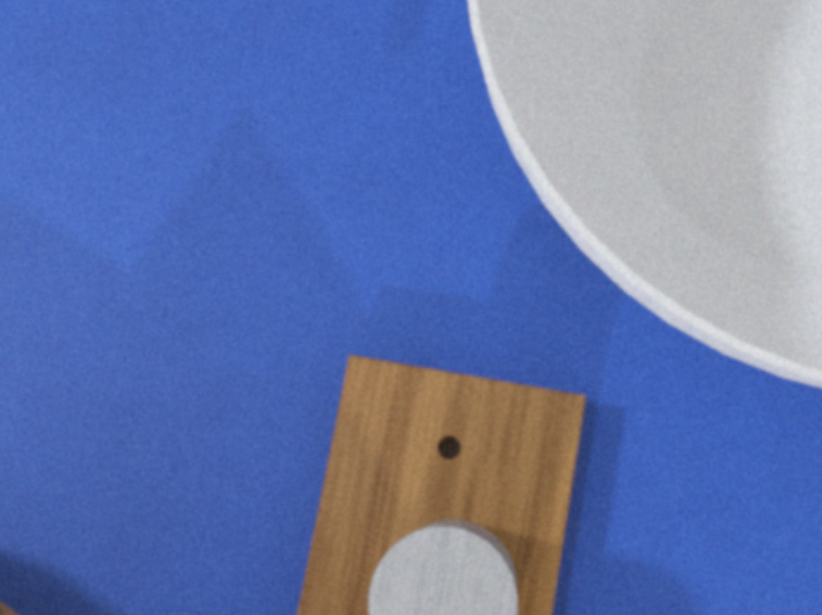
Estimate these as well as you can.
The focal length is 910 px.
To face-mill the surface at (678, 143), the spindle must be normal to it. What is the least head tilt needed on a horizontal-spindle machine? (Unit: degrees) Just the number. 90
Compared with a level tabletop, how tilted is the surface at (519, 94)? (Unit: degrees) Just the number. 67
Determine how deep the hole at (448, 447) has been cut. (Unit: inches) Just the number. 0.3
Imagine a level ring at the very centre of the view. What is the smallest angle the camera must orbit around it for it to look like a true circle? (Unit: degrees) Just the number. 13
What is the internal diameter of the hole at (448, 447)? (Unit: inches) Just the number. 0.2
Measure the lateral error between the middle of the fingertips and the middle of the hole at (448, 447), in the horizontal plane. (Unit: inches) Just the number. 1.4
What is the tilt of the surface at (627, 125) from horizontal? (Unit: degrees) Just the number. 46
